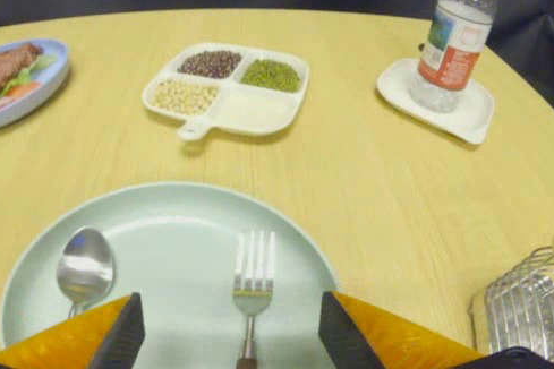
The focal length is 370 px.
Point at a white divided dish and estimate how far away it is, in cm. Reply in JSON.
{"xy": [253, 109], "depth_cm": 36.3}
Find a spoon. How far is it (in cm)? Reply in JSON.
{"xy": [86, 262], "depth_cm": 21.5}
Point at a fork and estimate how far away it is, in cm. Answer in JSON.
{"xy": [253, 290], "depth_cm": 21.1}
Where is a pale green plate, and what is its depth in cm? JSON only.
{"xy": [171, 222], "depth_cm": 25.3}
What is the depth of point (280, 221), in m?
0.23
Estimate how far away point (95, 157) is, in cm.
31.8
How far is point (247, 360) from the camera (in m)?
0.17
